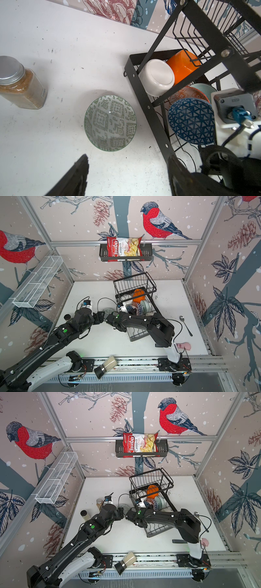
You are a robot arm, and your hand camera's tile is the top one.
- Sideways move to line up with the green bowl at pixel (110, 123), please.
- left: 4 centimetres
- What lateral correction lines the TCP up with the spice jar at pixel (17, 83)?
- left: 18 centimetres
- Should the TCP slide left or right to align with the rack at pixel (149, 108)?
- right
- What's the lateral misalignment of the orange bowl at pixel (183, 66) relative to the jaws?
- right: 18 centimetres
